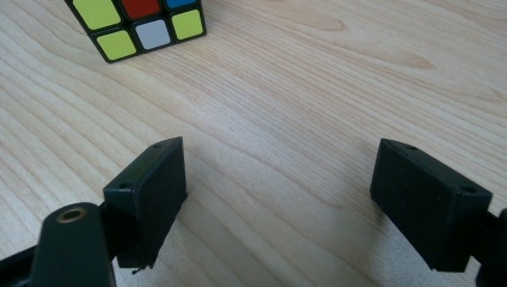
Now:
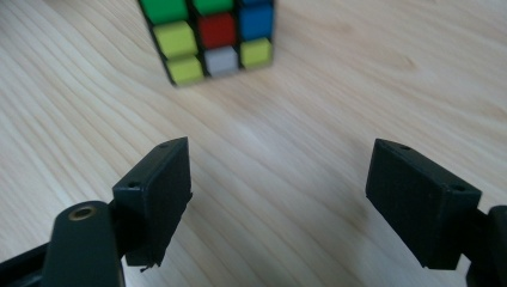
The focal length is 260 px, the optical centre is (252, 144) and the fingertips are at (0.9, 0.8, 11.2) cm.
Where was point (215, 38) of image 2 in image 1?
[138, 7]
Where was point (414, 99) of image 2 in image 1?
[344, 56]
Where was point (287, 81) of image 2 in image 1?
[221, 49]
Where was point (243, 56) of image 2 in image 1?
[174, 27]
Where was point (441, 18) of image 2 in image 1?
out of view
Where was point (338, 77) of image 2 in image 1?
[270, 41]
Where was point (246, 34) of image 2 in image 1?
[172, 2]
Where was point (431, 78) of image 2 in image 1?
[360, 36]
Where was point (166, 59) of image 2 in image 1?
[91, 31]
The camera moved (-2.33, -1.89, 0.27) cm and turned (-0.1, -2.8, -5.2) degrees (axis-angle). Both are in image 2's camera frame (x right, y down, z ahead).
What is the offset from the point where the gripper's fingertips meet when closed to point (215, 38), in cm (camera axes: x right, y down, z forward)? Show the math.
Match in image 1: (138, 7)
Lens distortion: small
Corrected for the turn = (138, 7) rotated by (0.1, 2.8, 5.2) degrees = (165, 0)
Disparity in x = 165 − 215 = -50 px
Pixels from centre = 165 − 252 = -87 px
Depth = (focal length × move right − pixels from centre × move ahead) ÷ disparity = (260 × (-2.33) − (-87) × 0.27) ÷ (-50) = (-605.8 − (-23.49)) ÷ (-50) = -582.31 ÷ (-50) = 11.6 cm
Right of the camera = (x − centre x) × depth ÷ focal length = (215 − 252) × 11.6 ÷ 260 = -1.7 cm
Down from the camera = (y − centre y) × depth ÷ focal length = (38 − 144) × 11.6 ÷ 260 = -4.7 cm
From the fingertips = (right, down, depth) − fingertips = (-1.7, -4.7, 11.6) − (0.9, 0.8, 11.2) = (-2.6, -5.5, 0.4) cm
Between the fingers? no
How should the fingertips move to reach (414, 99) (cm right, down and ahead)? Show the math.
Match in image 1: (344, 56)
Lens distortion: small
Corrected for the turn = (344, 56) rotated by (0.1, 2.8, 5.2) degrees = (366, 63)
Disparity in x = 366 − 414 = -48 px
Pixels from centre = 366 − 252 = 114 px
Depth = (focal length × move right − pixels from centre × move ahead) ÷ disparity = (260 × (-2.33) − 114 × 0.27) ÷ (-48) = (-605.8 − 30.78) ÷ (-48) = -636.58 ÷ (-48) = 13.3 cm
Right of the camera = (x − centre x) × depth ÷ focal length = (414 − 252) × 13.3 ÷ 260 = 8.3 cm
Down from the camera = (y − centre y) × depth ÷ focal length = (99 − 144) × 13.3 ÷ 260 = -2.3 cm
From the fingertips = (right, down, depth) − fingertips = (8.3, -2.3, 13.3) − (0.9, 0.8, 11.2) = (7.4, -3.1, 2.1) cm
Between the fingers? no
